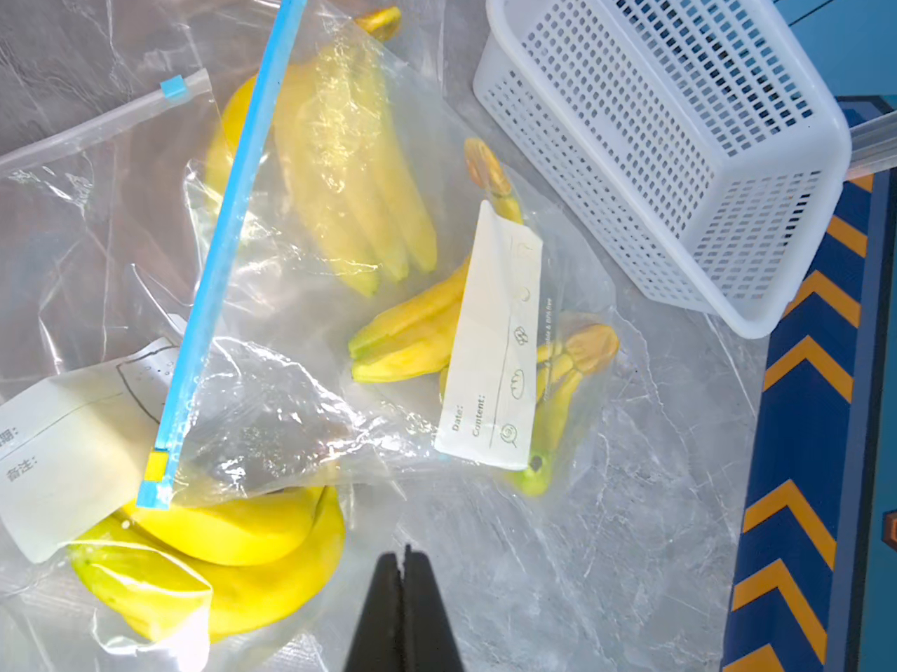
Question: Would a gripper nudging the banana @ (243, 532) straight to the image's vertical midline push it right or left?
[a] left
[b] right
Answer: [b] right

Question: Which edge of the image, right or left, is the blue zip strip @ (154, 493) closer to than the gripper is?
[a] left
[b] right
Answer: [a] left

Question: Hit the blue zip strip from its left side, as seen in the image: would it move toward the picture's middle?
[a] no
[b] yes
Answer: [b] yes

